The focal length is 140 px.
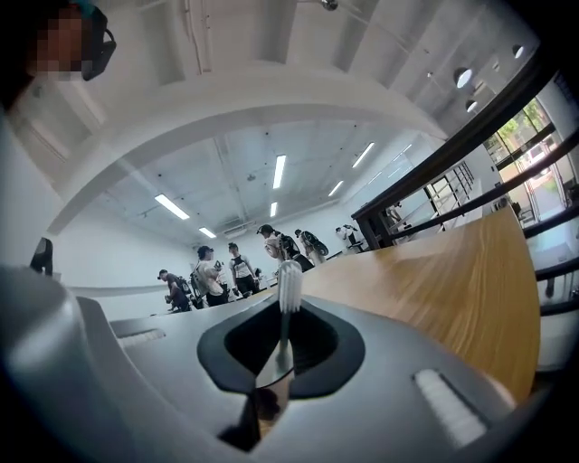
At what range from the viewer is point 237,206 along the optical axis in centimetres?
430.1

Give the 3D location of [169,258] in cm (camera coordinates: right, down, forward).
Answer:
(-367.3, 93.4, 332.8)

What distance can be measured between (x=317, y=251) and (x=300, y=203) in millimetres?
2899

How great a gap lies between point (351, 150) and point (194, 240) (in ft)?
21.956

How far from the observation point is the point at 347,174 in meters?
4.944

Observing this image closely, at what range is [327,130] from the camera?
304.0cm

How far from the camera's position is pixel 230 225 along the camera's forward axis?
495.7 centimetres

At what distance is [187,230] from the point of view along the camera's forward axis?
3.967m

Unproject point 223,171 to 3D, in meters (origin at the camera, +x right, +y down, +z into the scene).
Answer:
(-1.500, -1.288, 2.807)

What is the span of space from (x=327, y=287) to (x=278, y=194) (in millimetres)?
4726

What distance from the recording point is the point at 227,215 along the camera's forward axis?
14.654 ft

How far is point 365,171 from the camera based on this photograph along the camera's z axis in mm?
4345

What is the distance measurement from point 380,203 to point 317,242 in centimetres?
253.9

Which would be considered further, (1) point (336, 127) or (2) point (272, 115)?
(1) point (336, 127)

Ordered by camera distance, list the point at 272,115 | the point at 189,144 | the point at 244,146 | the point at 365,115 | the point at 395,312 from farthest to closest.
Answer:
the point at 244,146
the point at 365,115
the point at 272,115
the point at 189,144
the point at 395,312

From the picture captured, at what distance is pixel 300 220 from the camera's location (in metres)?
5.330

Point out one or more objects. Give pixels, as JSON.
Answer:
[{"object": "toothbrush", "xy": [288, 277]}]

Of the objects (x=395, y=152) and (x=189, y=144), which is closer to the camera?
(x=189, y=144)
